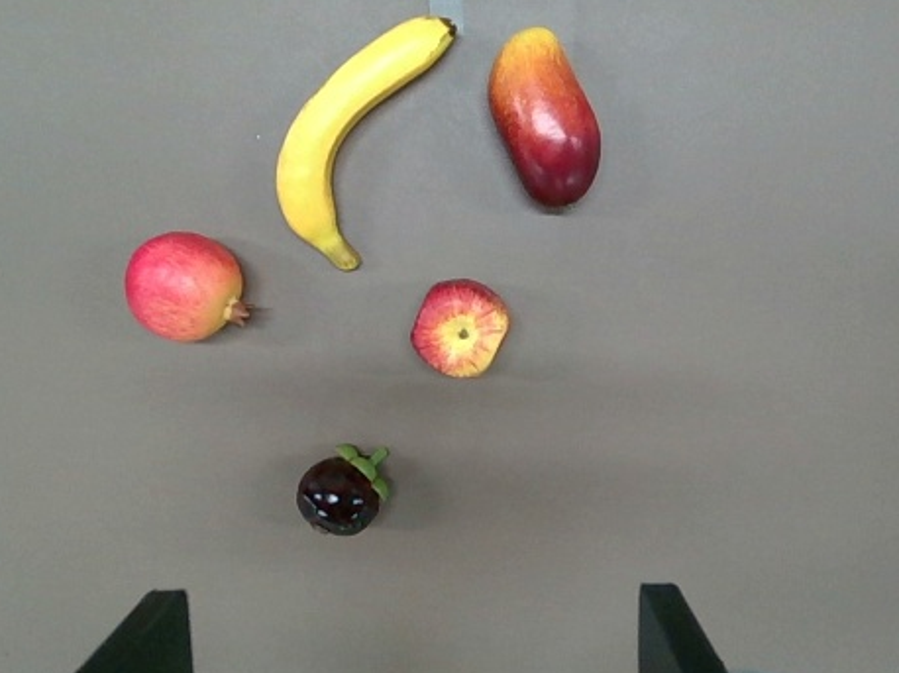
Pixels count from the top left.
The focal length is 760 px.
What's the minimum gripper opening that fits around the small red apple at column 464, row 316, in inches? The span of the small red apple at column 464, row 316 from edge to edge is 2.3 in.
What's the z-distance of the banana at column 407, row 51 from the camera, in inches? The distance between the camera and the banana at column 407, row 51 comes out to 20.2 in.
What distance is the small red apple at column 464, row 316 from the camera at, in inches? From where the picture was taken, the small red apple at column 464, row 316 is about 20.5 in away.
